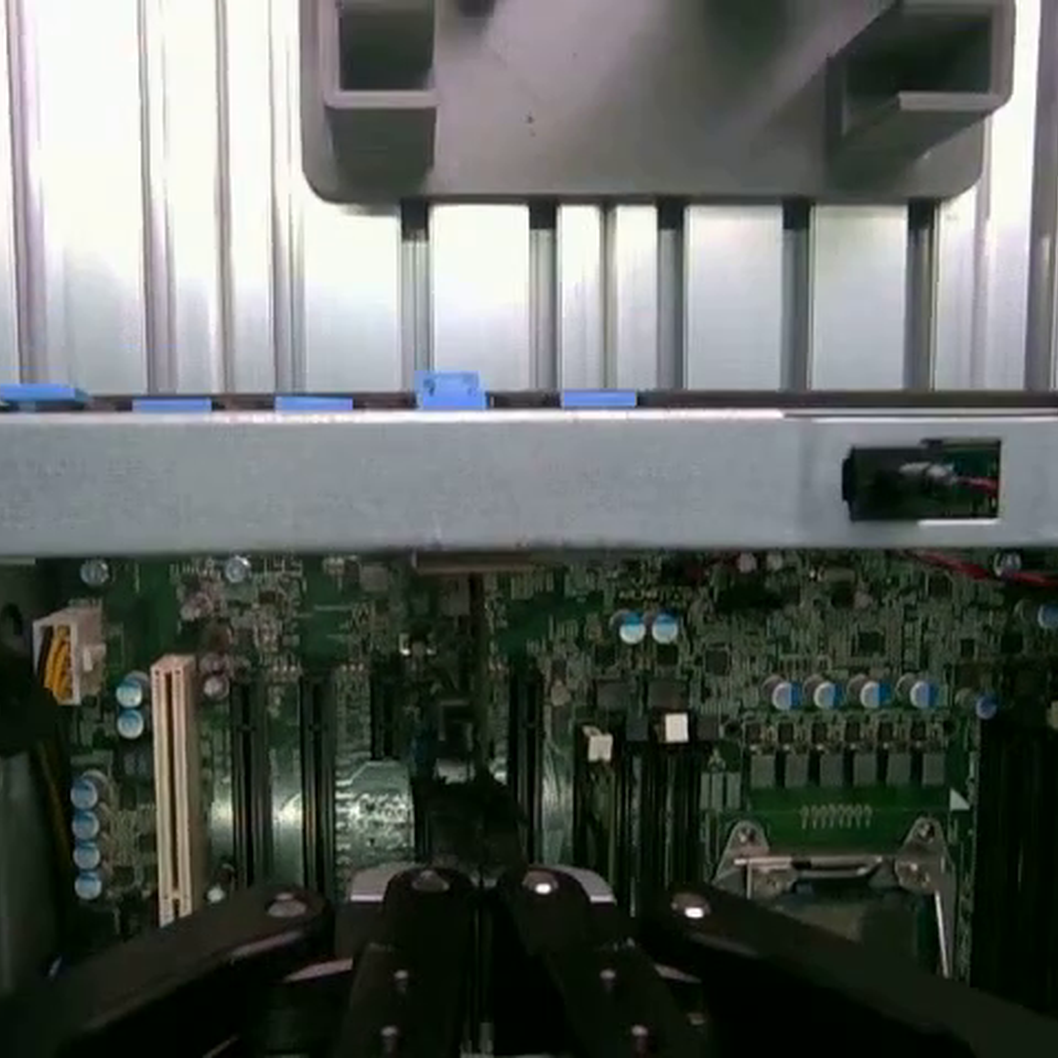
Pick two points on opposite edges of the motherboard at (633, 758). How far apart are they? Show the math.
Real size ~ 27.2 cm
Opposite edges: (70, 749), (976, 764)
Size in the image = sqrt((976 - 70)**2 + (764 - 749)**2) = 906 px
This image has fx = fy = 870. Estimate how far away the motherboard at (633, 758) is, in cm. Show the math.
Depth = focal length * real size / size in the image = 870 * 27.2 / 906 = 26.1 cm
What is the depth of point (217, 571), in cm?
25.2
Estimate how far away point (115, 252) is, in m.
0.260
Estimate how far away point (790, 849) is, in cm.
26.0
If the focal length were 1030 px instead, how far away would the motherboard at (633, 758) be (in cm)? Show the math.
Depth = focal length * real size / size in the image = 1030 * 27.2 / 906 = 30.9 cm
